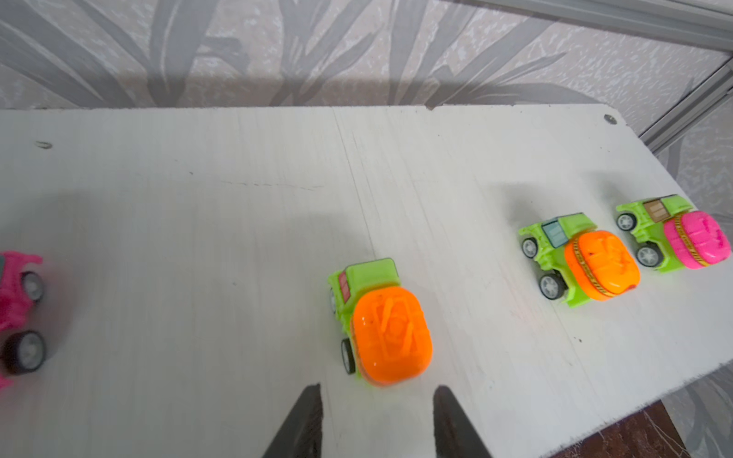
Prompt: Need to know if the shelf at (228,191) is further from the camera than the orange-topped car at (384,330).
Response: Yes

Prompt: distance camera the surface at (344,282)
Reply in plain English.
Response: Maybe 12.3 centimetres.

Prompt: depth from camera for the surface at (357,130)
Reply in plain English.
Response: That's 19.6 centimetres.

